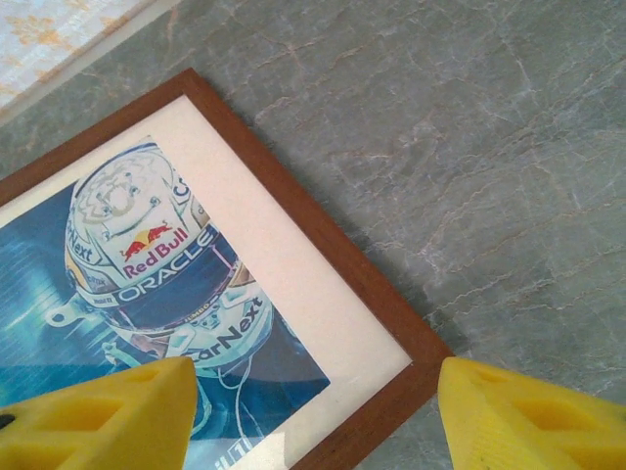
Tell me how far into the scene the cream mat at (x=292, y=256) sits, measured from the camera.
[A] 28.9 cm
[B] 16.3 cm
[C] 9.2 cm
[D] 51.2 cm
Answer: A
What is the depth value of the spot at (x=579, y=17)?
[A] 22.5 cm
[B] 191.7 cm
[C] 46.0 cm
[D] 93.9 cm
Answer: A
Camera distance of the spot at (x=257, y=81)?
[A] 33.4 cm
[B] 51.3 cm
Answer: A
